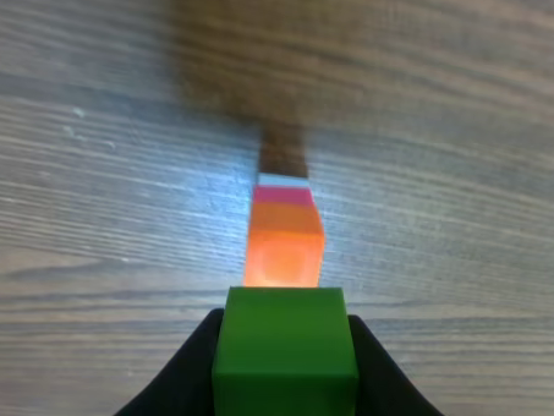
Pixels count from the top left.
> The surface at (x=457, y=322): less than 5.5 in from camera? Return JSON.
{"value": false}
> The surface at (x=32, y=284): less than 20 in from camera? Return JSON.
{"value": true}
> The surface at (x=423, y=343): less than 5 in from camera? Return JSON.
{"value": false}
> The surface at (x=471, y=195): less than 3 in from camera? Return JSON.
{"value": false}
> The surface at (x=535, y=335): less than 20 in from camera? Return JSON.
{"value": true}
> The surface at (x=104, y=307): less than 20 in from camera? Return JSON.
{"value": true}
